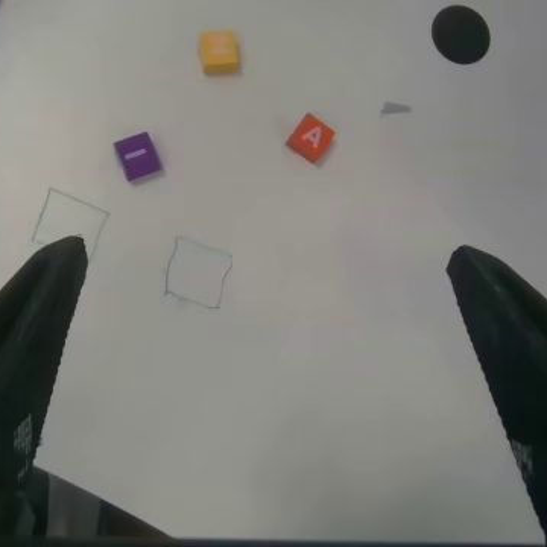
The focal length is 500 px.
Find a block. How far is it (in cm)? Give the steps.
Pixel: (218, 40)
Endpoints: (216, 30), (221, 72)
Span in pixels = sqrt((221 - 216)**2 + (72 - 30)**2) = 42 px
Real span ~ 3.5 cm
Distance = focal length * real span / span in pixels = 500 * 3.5 / 42 = 41.7 cm
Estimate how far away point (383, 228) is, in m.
0.436
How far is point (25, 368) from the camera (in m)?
0.089
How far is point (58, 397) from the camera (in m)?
0.388
